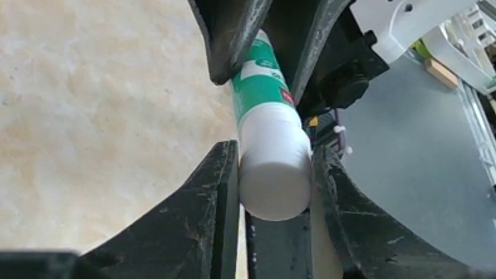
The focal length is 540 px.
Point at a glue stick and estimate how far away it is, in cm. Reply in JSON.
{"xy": [273, 140], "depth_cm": 13.7}
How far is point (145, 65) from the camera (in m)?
0.52
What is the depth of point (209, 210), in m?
0.10
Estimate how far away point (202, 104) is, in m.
0.54
